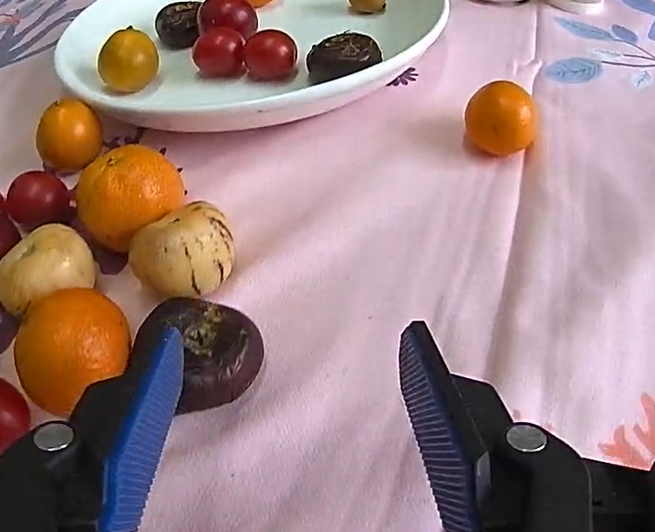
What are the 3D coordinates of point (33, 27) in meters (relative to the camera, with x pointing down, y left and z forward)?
(-0.214, 0.271, 0.407)

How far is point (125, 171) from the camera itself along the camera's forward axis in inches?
8.04

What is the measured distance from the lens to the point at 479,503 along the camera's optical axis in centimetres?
7.2

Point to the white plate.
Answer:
(403, 39)

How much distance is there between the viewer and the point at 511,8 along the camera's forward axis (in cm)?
36.1

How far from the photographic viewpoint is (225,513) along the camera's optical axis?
0.507 ft

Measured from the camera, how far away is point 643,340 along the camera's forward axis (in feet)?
0.58

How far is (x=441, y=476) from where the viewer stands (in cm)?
8.9

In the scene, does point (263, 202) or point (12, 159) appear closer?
point (263, 202)

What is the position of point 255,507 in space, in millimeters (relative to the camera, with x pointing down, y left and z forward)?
(76, 21, 156)

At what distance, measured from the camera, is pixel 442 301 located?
0.663ft

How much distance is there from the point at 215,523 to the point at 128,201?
126 mm

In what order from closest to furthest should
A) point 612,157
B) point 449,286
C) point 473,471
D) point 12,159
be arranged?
point 473,471 < point 449,286 < point 612,157 < point 12,159

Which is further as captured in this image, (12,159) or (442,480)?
(12,159)

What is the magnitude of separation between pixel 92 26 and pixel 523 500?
38.6 cm

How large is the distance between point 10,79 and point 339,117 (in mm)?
264

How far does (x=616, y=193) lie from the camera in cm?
22.2

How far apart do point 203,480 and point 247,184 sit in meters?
0.14
